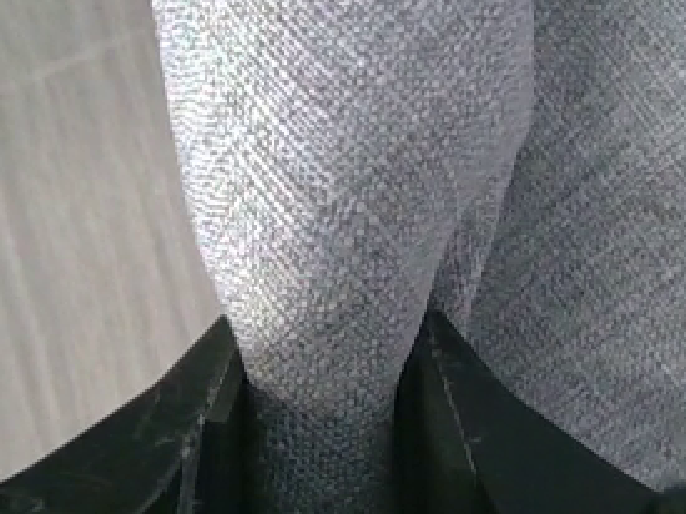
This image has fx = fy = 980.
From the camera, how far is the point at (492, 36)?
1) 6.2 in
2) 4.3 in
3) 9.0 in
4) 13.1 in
2)
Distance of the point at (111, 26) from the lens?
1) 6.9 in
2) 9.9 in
1)
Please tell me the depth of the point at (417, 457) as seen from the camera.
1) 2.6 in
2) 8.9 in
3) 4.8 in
3)
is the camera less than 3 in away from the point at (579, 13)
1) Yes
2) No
2)
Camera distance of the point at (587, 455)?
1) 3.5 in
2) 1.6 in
1)
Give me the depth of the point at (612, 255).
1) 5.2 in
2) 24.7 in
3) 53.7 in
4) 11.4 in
1)
